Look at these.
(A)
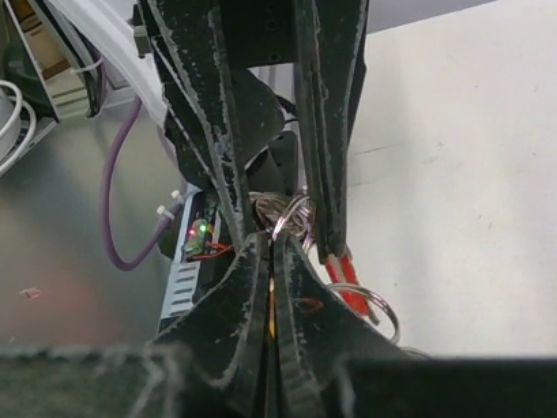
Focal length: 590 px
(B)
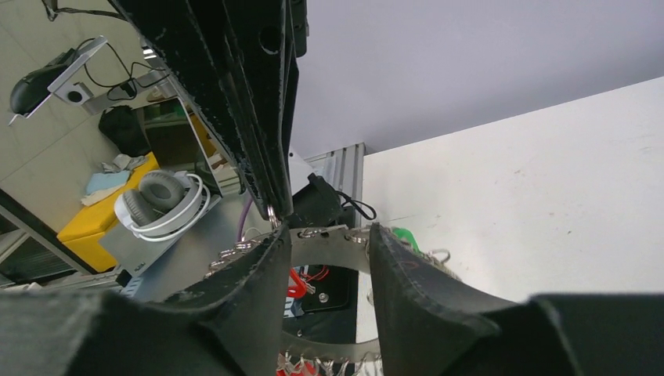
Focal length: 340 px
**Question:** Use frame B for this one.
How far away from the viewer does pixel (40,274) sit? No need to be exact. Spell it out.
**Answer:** Two hundred forty-five centimetres.

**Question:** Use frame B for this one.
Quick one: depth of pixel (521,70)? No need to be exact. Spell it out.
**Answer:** Sixty-five centimetres.

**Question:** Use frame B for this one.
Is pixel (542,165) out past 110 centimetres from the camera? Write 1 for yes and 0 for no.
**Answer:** 0

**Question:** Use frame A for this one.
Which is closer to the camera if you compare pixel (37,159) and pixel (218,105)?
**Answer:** Pixel (218,105).

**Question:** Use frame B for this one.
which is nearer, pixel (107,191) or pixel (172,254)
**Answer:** Pixel (172,254).

